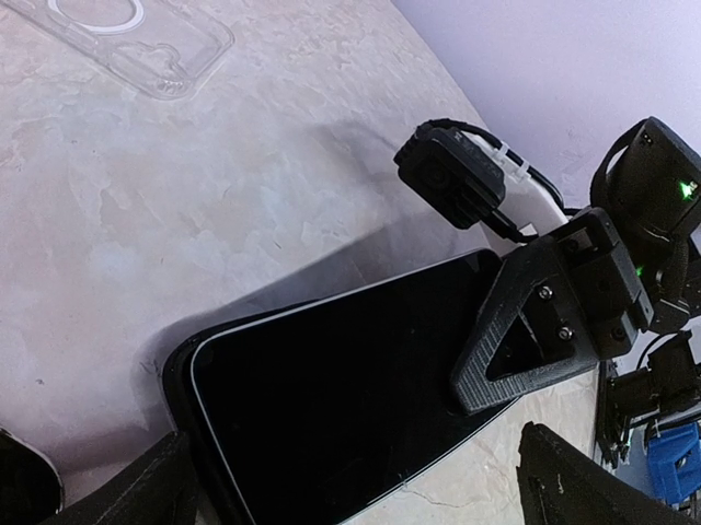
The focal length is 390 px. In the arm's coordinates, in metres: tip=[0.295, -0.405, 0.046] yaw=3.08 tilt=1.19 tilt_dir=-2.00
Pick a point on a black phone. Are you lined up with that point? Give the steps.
Black phone: at (312, 407)
Going straight down, the gripper lands at: (317, 458)
Offset right in the picture ≈ -0.003 m
Offset up in the picture ≈ 0.015 m
Picture right, in the arm's axes = (cos(yaw), sin(yaw)) = (cos(3.08), sin(3.08)) = (-0.998, 0.062)
Picture up, in the arm's axes = (-sin(yaw), cos(yaw)) = (-0.062, -0.998)
Move = offset right · picture right + offset up · picture up = -0.003 · (-0.998, 0.062) + 0.015 · (-0.062, -0.998) = (0.002, -0.015) m
Goal = tip + move = (0.295, -0.405) + (0.002, -0.015) = (0.297, -0.420) m
Distance to move = √(0.002² + (-0.015)²) = 0.015 m
Lined up (within 0.02 m)? 0.015 < 0.02, so yes
